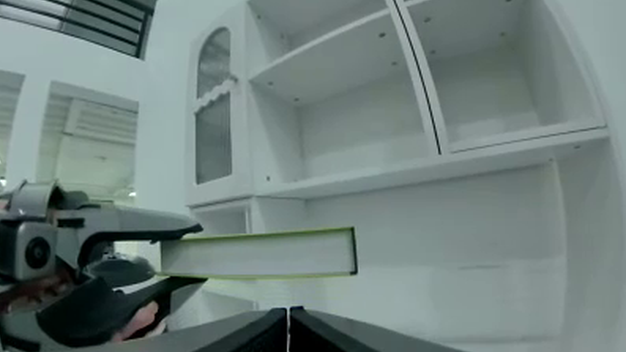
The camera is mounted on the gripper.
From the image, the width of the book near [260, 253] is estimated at 0.029m.
